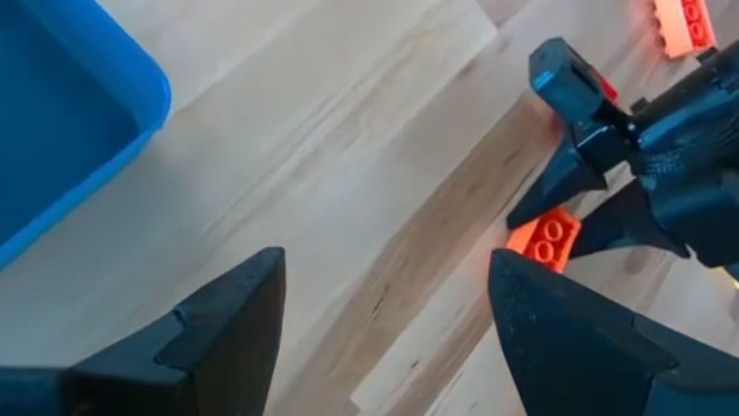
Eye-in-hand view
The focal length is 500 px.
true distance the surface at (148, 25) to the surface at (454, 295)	239 mm
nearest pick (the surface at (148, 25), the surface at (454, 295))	The surface at (148, 25)
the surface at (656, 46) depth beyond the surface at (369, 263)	124 mm
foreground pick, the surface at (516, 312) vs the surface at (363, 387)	The surface at (516, 312)
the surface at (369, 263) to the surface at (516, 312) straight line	205 mm
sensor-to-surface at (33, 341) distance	226 mm
